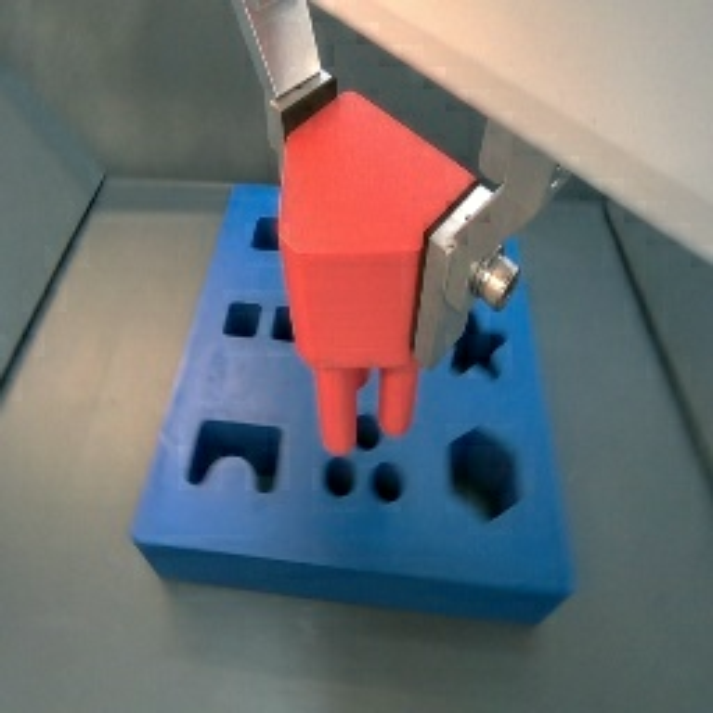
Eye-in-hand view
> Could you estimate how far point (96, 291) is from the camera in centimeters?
37.3 cm.
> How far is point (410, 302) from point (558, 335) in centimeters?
28.6 cm.
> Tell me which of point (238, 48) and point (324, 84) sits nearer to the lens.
Point (324, 84).
